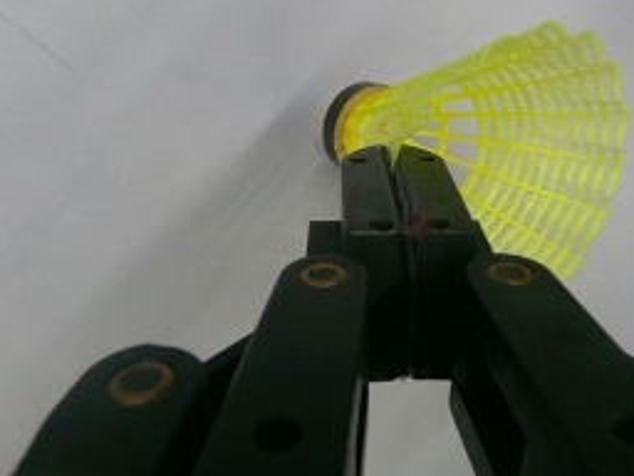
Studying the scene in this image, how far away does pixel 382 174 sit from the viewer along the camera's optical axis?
0.108m

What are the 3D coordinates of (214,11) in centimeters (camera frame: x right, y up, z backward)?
(-3.4, 7.6, -18.2)

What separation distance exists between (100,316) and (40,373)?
0.086ft

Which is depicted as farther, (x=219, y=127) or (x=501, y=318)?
(x=219, y=127)

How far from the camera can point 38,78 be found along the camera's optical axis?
0.596ft

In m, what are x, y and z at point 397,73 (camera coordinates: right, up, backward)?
(0.028, 0.057, -0.183)

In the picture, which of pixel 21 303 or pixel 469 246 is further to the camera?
pixel 21 303

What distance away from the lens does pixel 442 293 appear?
0.084 m

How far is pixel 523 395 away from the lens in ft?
0.194

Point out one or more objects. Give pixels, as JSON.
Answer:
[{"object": "shuttlecock", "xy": [503, 140]}]

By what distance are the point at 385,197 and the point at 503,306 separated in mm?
35

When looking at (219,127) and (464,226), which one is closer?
(464,226)

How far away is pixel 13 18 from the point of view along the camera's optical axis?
0.181 metres

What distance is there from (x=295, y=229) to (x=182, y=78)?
6.3 cm

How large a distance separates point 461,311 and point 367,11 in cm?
13.7

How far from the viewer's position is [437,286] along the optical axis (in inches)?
3.32

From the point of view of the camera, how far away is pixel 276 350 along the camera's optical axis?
65 millimetres

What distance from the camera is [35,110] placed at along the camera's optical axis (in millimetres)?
182
